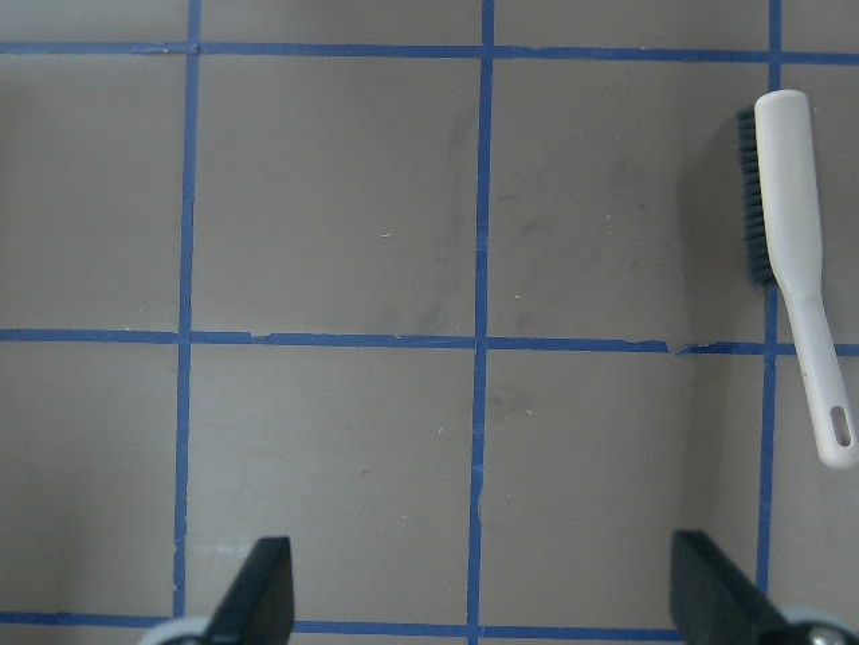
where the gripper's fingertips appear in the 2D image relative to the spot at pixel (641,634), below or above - Above.
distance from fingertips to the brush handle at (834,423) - 15 inches.
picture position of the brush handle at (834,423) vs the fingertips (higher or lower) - Higher.
